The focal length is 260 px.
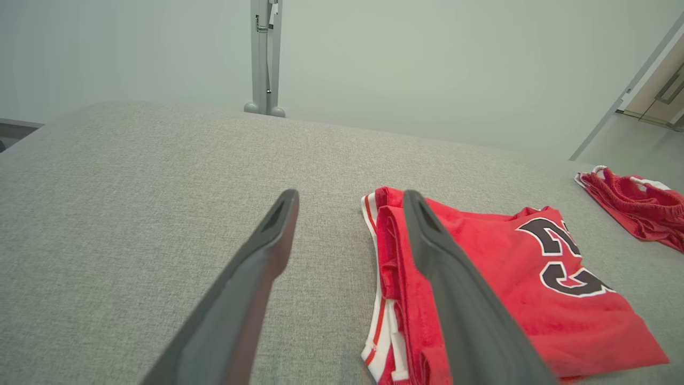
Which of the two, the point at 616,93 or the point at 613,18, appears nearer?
the point at 613,18

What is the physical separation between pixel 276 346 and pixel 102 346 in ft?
0.340

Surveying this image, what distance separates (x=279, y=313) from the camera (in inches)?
6.96

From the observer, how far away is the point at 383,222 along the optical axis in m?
0.215

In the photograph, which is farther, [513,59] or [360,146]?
[513,59]

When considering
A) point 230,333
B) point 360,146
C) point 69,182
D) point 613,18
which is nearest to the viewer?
point 230,333

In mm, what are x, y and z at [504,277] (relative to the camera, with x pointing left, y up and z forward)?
(-124, -74, 194)

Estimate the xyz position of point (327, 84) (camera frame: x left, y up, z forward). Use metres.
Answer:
(0.037, 0.242, 0.647)

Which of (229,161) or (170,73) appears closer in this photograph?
(229,161)

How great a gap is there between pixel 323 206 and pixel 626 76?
88.6cm

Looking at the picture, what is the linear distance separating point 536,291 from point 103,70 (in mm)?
855

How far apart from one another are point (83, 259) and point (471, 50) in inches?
29.35

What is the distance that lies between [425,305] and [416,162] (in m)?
0.226

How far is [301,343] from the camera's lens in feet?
0.546

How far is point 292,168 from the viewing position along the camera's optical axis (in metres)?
0.294

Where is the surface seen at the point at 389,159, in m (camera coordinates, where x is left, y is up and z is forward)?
(-0.063, 0.030, 0.353)

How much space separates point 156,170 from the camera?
258 millimetres

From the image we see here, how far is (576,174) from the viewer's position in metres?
0.450

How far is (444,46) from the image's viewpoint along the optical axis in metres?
0.597

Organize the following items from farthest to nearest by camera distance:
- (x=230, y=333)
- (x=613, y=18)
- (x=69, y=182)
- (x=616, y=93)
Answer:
1. (x=616, y=93)
2. (x=613, y=18)
3. (x=69, y=182)
4. (x=230, y=333)

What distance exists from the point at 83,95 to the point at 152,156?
560mm

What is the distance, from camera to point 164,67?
0.574 meters

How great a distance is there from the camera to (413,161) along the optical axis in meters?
0.360
